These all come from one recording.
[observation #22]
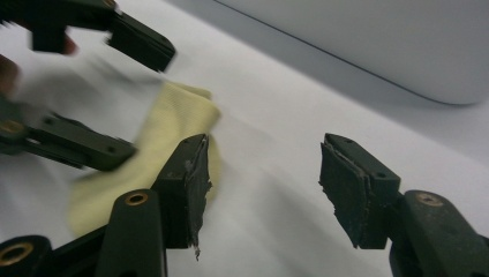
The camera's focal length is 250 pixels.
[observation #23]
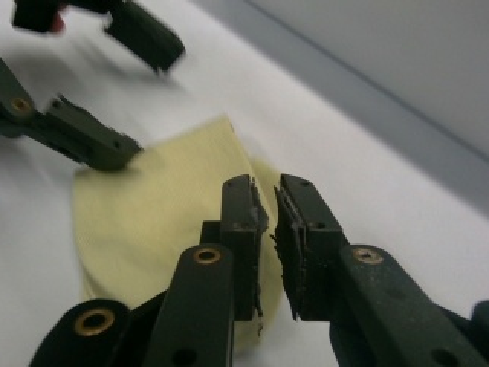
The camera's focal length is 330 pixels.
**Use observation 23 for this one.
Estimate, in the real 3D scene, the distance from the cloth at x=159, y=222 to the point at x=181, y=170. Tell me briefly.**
Around 1.1 inches.

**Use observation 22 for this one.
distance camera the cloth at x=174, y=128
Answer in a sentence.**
The depth is 4.1 inches.

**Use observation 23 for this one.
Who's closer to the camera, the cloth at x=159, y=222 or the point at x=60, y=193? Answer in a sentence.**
I'd say the cloth at x=159, y=222.

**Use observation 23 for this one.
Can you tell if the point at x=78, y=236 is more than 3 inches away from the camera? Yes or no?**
Yes

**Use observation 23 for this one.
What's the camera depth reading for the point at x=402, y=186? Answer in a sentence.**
The depth is 6.3 inches.

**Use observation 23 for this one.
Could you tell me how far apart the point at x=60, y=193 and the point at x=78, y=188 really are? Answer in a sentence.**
It comes to 0.4 inches.

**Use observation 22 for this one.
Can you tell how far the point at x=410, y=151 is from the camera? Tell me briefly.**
Close to 5.6 inches.

